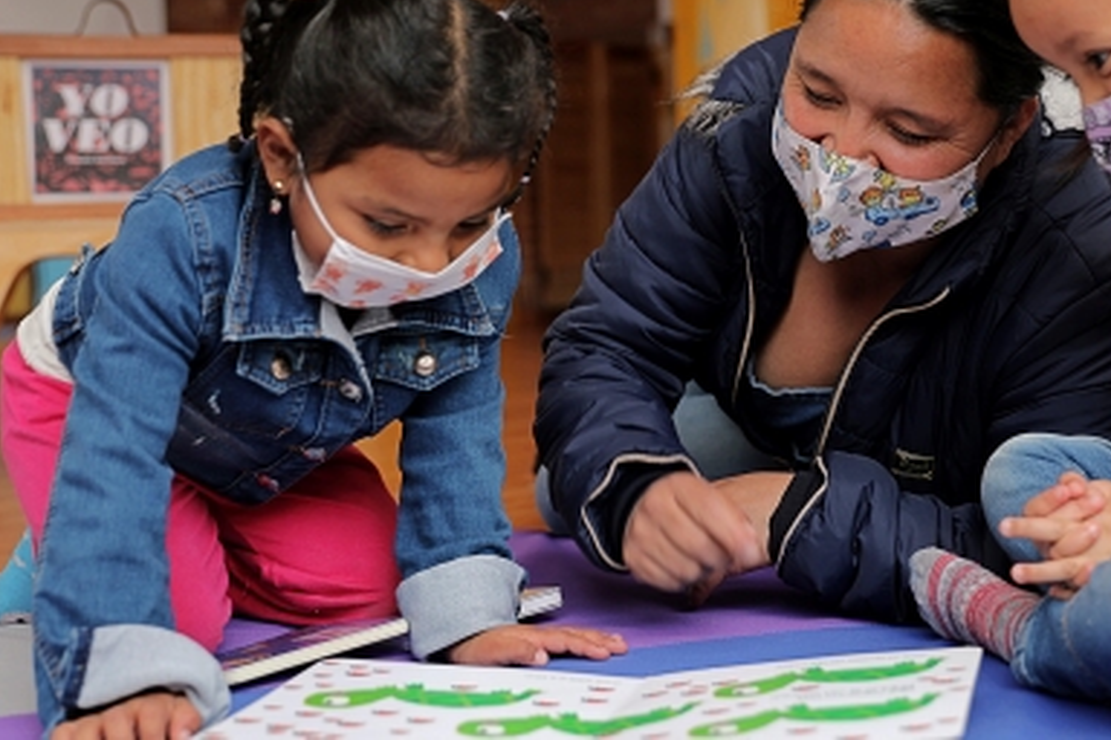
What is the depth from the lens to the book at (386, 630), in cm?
136.2
